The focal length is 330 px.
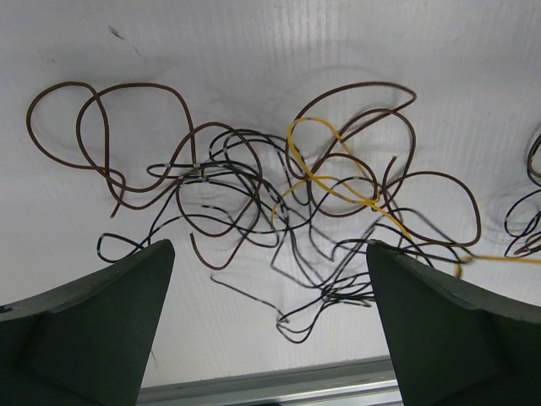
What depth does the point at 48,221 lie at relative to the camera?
0.638 ft

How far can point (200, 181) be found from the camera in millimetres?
189

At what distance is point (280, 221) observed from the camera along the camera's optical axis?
208 mm

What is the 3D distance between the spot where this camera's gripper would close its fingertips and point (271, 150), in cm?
6.0

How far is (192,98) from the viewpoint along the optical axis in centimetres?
16.5

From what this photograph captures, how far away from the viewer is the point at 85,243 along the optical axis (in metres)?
0.20

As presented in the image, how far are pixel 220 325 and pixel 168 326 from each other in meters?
0.04

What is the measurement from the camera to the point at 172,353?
0.27m

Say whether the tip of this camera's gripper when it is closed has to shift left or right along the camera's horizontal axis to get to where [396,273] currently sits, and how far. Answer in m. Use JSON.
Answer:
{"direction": "right", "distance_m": 0.045}

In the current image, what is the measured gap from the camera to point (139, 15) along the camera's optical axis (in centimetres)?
14.5

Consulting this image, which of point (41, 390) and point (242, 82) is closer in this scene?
point (41, 390)

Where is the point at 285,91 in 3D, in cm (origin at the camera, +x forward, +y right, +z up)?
(16.8, 0.7, 5.9)

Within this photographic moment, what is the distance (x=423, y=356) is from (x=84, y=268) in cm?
20.5

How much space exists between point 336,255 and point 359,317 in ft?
0.23

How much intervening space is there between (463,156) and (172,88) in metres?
0.17

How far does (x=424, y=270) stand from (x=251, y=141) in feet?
0.37

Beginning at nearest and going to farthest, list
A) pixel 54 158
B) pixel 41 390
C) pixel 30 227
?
pixel 41 390
pixel 54 158
pixel 30 227

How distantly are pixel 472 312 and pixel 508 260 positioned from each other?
0.721 ft

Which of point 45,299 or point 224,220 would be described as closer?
point 45,299

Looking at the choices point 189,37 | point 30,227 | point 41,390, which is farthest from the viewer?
point 30,227

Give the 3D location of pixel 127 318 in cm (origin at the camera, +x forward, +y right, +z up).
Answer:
(10.3, -4.6, -3.5)

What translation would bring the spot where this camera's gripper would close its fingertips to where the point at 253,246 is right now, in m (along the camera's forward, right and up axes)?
(0.067, -0.011, -0.008)

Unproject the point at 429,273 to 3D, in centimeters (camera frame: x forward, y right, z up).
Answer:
(10.0, 4.8, -2.0)

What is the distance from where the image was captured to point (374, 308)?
0.26 m

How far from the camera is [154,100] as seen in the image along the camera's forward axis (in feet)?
0.54

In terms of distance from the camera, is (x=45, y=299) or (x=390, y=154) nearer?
(x=45, y=299)

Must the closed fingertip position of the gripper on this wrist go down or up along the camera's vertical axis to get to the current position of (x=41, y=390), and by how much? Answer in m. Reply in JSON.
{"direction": "down", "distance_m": 0.021}
